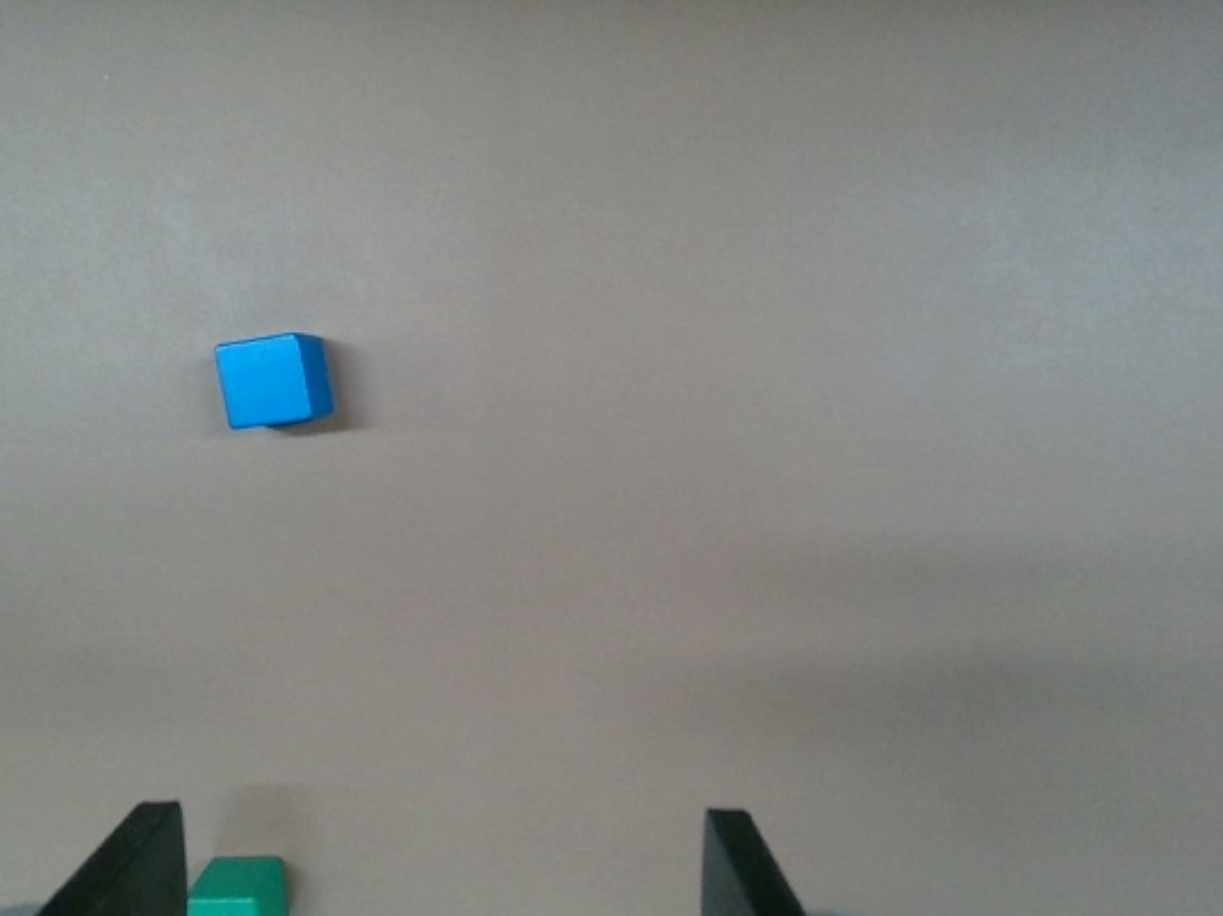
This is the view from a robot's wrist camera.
How wide does the blue block at pixel column 274, row 379 measure? Reply in plain English. Answer: That'd be about 6.1 cm.
Please estimate how far the blue block at pixel column 274, row 379 lies from the green cube at pixel column 240, row 894. Reply in plain English. Answer: roughly 32.8 cm
